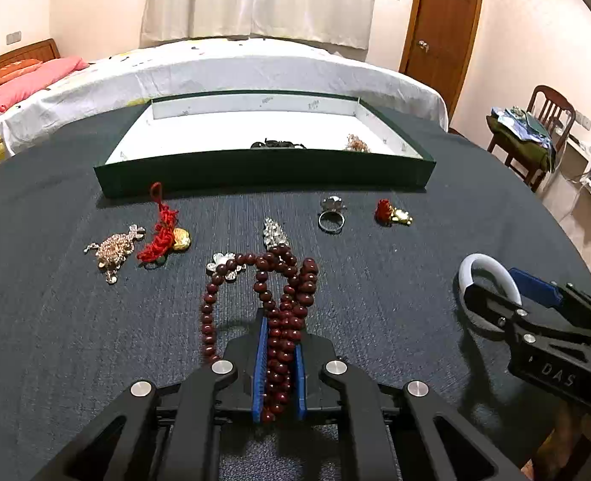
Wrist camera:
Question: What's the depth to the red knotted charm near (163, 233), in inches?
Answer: 6.2in

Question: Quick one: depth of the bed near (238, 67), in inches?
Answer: 19.5in

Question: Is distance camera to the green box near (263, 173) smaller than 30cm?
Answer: Yes

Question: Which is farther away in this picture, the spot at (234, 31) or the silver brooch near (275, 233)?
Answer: The spot at (234, 31)

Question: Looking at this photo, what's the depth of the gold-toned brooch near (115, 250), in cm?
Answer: 14.6cm

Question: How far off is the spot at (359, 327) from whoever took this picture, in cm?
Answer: 14.0cm

